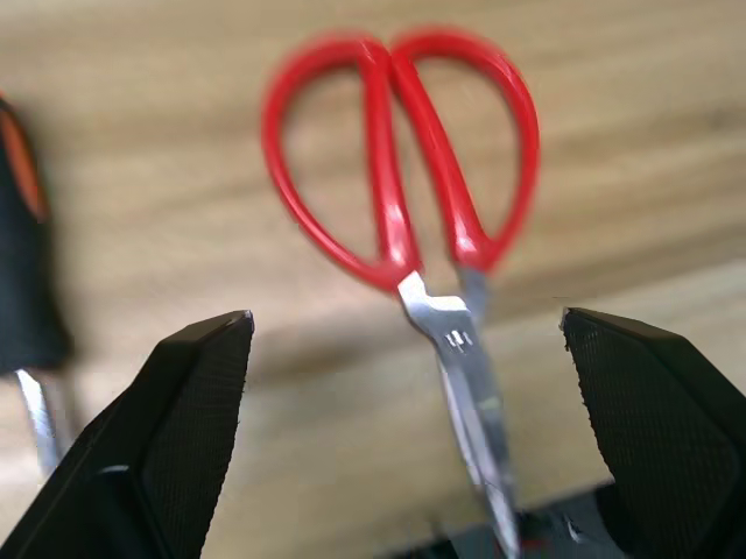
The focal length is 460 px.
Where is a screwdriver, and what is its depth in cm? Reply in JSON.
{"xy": [35, 340], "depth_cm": 12.9}
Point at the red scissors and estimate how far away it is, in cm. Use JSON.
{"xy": [447, 319], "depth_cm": 14.5}
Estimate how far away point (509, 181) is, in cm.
15.7
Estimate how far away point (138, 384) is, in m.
0.068
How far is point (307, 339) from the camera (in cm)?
14.2
